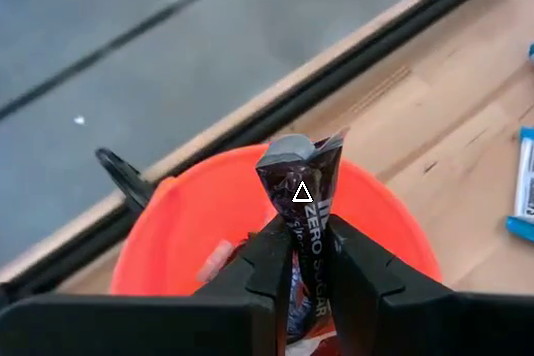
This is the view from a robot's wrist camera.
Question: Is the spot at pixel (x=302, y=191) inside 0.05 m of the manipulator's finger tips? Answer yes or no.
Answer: Yes

